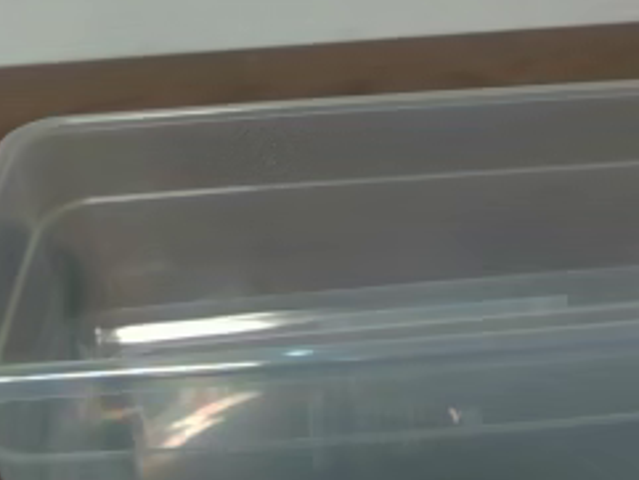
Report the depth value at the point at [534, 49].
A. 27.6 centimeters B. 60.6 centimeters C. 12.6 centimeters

B.

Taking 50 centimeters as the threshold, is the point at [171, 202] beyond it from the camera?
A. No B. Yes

A.

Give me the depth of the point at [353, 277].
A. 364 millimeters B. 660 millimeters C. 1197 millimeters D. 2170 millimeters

A.

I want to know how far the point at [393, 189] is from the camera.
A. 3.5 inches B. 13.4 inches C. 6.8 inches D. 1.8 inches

B.

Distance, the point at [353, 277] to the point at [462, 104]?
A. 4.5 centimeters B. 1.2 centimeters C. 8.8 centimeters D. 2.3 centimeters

C.

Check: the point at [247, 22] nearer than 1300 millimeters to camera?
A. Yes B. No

A.

